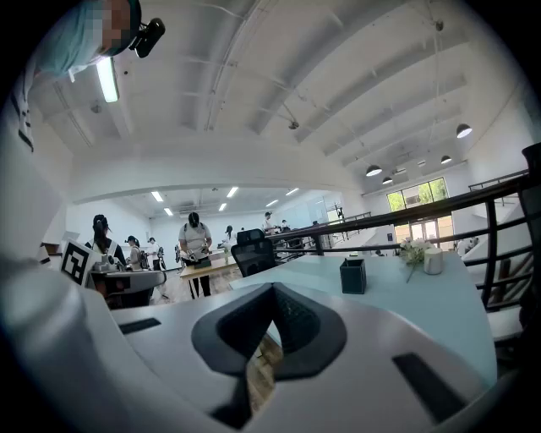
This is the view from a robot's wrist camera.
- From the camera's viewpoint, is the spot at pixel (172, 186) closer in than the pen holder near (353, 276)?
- nope
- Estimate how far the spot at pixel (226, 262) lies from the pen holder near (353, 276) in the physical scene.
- 6.0 ft
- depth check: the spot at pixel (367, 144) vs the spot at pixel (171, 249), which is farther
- the spot at pixel (171, 249)
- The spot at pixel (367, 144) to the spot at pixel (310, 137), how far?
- 8.0 ft
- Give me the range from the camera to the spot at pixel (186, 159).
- 7.2 ft
